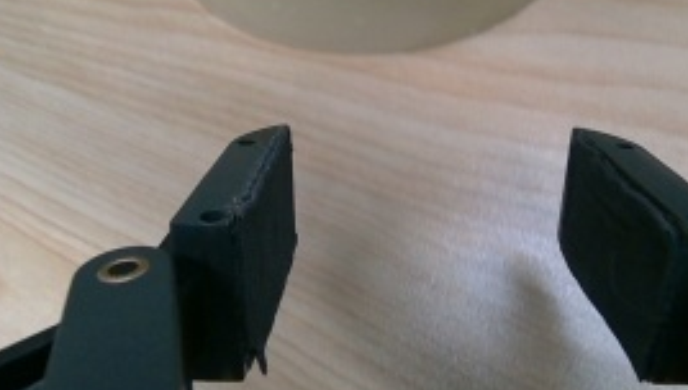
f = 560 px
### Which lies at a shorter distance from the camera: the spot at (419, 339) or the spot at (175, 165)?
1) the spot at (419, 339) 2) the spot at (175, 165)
1) the spot at (419, 339)

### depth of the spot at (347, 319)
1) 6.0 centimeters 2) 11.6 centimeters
2) 11.6 centimeters

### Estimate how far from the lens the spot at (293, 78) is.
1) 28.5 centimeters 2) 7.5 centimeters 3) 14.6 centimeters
3) 14.6 centimeters

